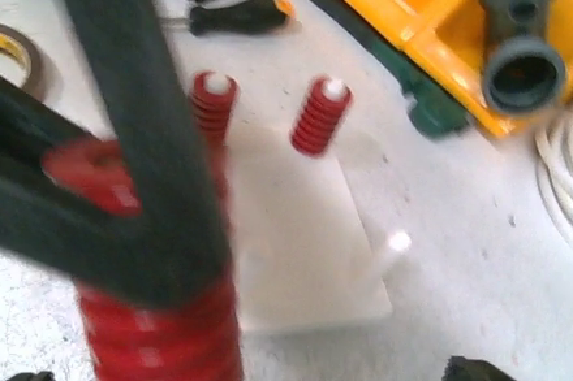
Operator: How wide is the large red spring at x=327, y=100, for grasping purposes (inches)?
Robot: 1.0 inches
